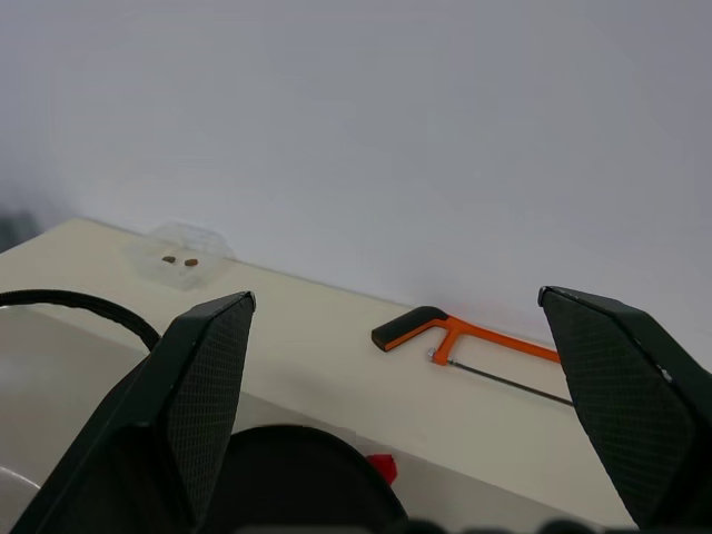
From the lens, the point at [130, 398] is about 6.3 cm away.
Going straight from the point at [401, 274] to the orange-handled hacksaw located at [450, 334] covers 10.4 cm.
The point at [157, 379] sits 6.5 cm from the camera.
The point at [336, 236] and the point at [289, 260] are 9.5 cm apart.
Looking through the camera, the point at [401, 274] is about 59.1 cm away.
